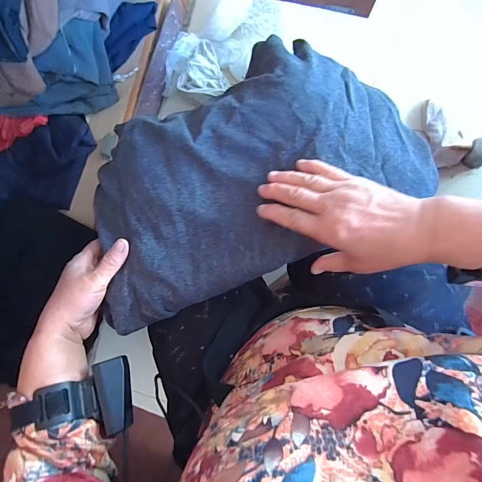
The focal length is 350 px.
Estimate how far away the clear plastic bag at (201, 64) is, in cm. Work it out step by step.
Opposite edges: (164, 84), (230, 85)
True size ≈ 15.6 cm
Apparent size = sqrt((230 - 164)^2 + (85 - 84)^2) = 66 px
Distance = focal length * true size / apparent size = 350 * 15.6 / 66 = 82.7 cm
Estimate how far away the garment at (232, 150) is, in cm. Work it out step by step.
Opposite edges: (103, 309), (428, 145)
True size ≈ 41.2 cm
Apparent size = sqrt((428 - 103)^2 + (309 - 145)^2) = 364 px
Distance = focal length * true size / apparent size = 350 * 41.2 / 364 = 39.6 cm
